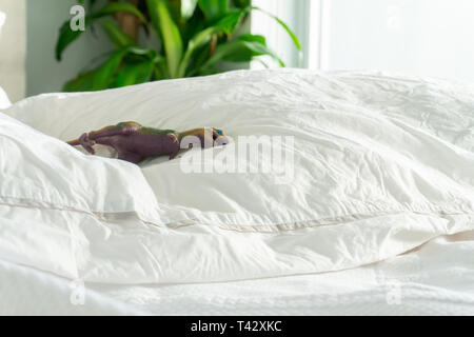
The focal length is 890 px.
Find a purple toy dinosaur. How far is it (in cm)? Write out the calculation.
Position in the image: (147, 141)
Edge pixels: (70, 141), (228, 141)
Apparent span = 228 - 70 = 158 px
Physical span ≈ 26.0 cm
Depth = focal length * physical span / apparent span = 890 * 26.0 / 158 = 146.5 cm
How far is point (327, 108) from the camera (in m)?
1.480
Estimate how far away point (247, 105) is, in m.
1.507
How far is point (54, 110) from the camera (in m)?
1.676
